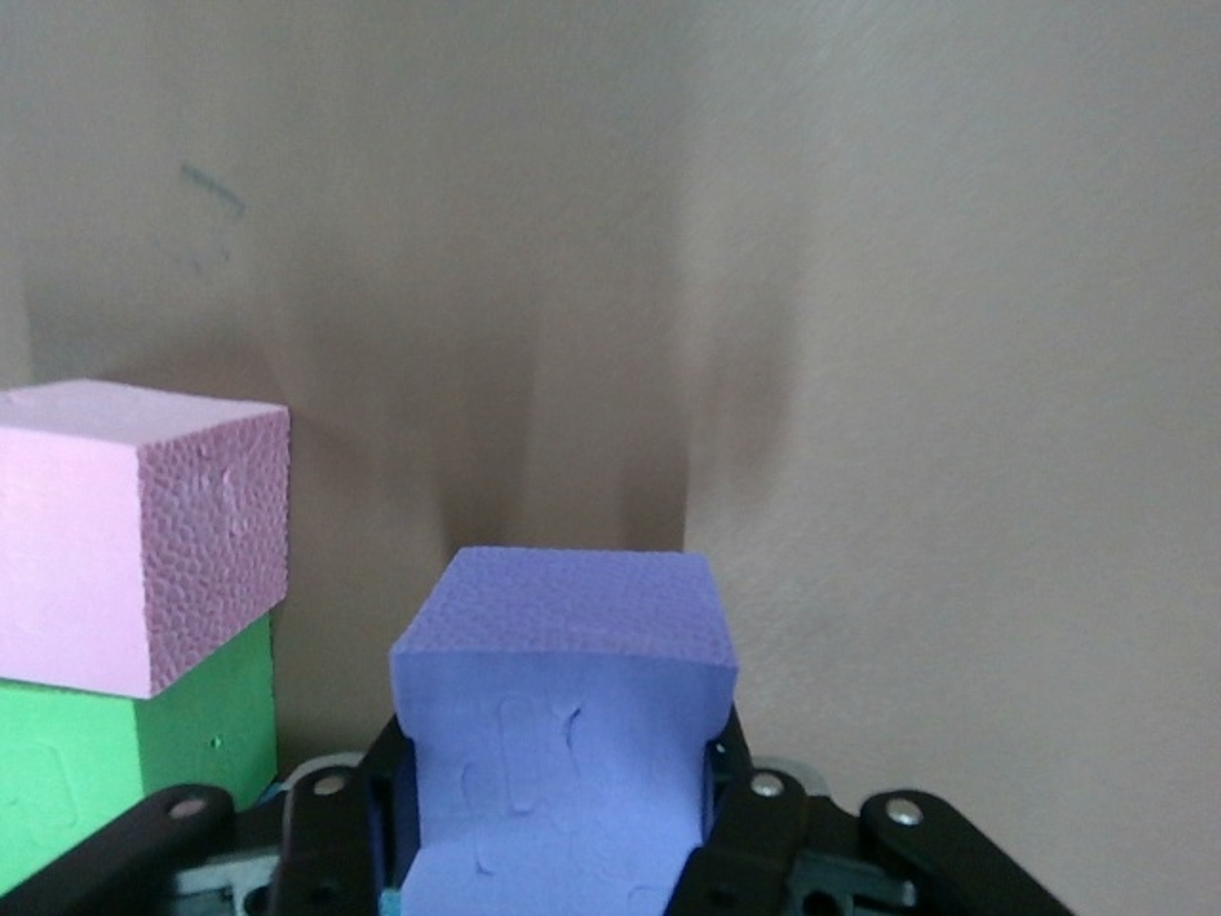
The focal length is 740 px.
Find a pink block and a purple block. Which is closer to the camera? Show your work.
Pink block: pixel (142, 497), depth ~ 15.6 cm
Purple block: pixel (561, 678), depth ~ 12.8 cm
Compare the depths: 12.8 < 15.6
Answer: purple block
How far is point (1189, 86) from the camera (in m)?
0.176
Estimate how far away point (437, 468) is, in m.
0.210
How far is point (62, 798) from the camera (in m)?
0.172
